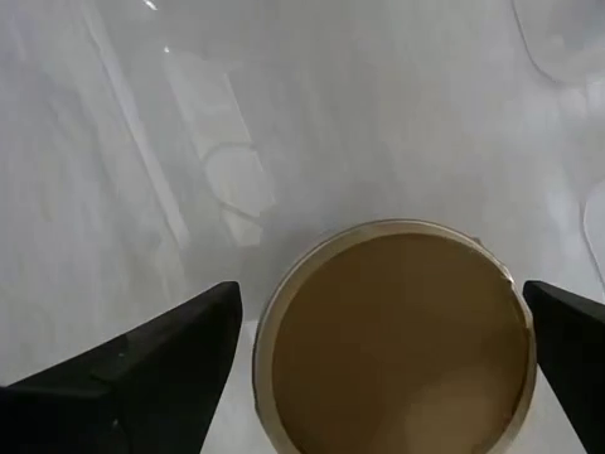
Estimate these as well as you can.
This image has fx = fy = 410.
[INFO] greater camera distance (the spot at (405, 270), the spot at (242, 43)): The spot at (242, 43).
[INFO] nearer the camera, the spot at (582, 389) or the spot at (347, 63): The spot at (582, 389).
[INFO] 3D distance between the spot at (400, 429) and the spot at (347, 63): 0.159 m.
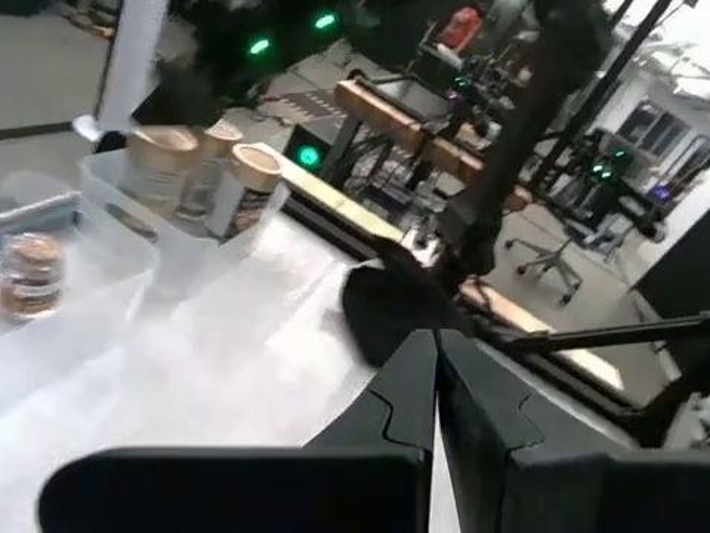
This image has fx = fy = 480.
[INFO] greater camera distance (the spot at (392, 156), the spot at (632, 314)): The spot at (632, 314).
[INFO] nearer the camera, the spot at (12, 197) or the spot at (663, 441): The spot at (12, 197).
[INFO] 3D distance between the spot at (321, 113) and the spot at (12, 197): 3.824 m.
